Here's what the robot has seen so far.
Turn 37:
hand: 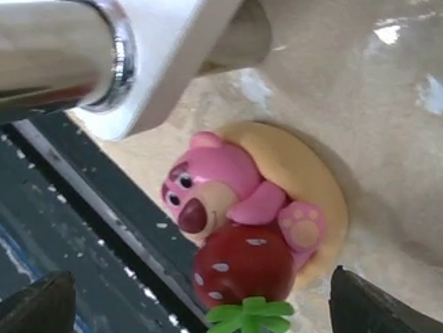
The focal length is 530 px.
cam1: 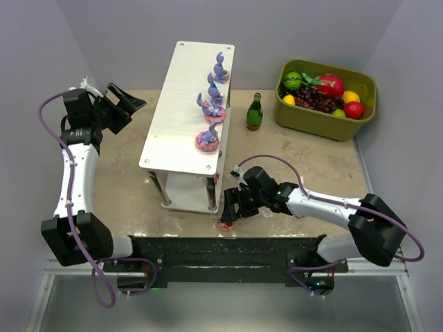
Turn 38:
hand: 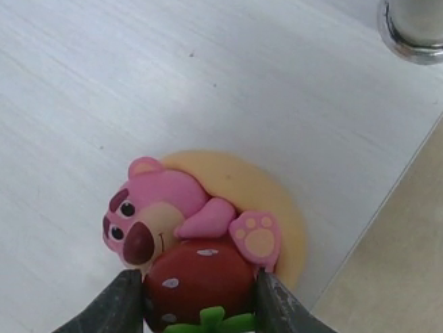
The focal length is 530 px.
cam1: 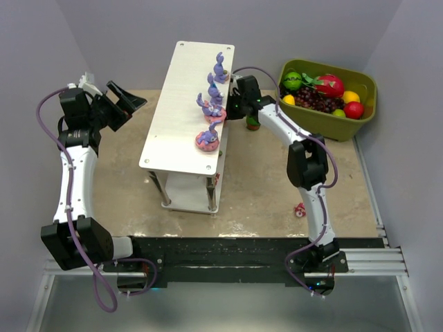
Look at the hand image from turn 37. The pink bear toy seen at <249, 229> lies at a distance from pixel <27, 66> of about 0.077 meters.
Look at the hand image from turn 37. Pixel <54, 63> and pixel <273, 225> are 0.078 meters apart.
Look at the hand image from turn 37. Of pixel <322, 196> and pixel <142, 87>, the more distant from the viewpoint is pixel <322, 196>.
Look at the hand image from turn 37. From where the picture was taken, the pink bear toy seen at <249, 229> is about 0.154 meters away.
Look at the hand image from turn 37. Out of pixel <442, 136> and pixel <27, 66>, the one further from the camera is pixel <442, 136>.
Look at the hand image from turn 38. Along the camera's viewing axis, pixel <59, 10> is 0.215 meters out.
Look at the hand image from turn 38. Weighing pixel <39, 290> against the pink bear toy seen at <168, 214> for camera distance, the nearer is the pink bear toy seen at <168, 214>.
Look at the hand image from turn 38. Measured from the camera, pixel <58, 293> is 0.209 meters away.
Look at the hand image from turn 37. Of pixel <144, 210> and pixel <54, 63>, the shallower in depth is pixel <54, 63>.
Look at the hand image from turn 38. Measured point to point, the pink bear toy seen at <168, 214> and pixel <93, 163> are 0.069 meters apart.
